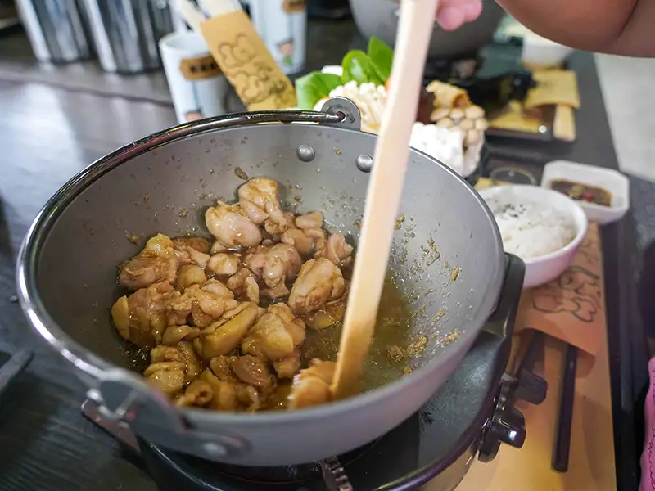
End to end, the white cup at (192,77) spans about 96 mm.
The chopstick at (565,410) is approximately 9 mm in width.
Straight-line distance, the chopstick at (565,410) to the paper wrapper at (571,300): 110 mm.
